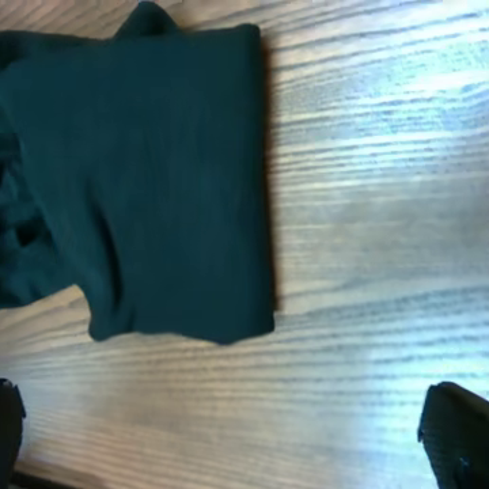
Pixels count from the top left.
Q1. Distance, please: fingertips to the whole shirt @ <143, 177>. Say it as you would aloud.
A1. Twenty centimetres

